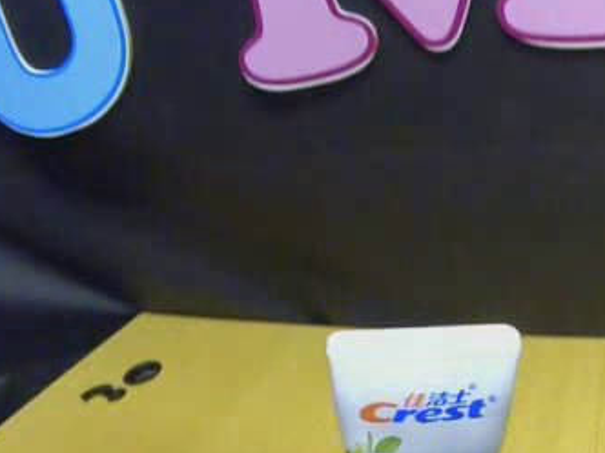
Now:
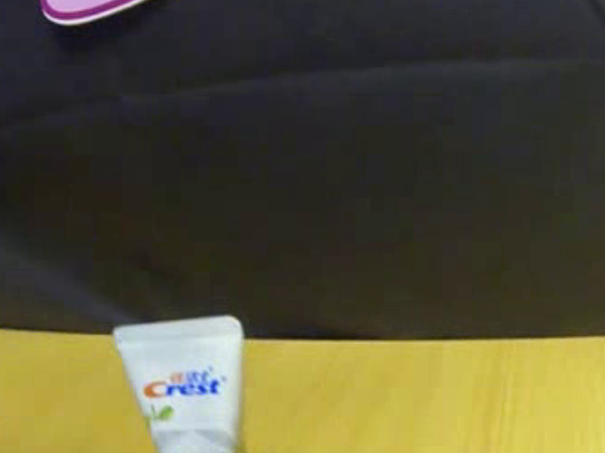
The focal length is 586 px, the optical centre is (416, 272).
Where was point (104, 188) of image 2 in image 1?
[294, 216]
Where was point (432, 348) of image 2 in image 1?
[569, 349]
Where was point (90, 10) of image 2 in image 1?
[292, 79]
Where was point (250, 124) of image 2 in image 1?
[434, 177]
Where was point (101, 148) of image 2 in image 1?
[293, 185]
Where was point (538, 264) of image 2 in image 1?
out of view
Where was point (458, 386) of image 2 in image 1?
[591, 383]
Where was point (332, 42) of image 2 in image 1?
[507, 120]
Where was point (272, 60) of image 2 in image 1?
[456, 130]
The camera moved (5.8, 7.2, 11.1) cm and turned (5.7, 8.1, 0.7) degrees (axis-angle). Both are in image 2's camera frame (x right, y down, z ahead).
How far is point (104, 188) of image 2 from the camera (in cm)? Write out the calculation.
Same point in image 1: (294, 216)
Lens distortion: too large to triangulate
Estimated depth ≈ 42.5 cm
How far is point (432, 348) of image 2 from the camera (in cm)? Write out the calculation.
Same point in image 1: (569, 349)
Lens distortion: too large to triangulate
Estimated depth ≈ 43.8 cm
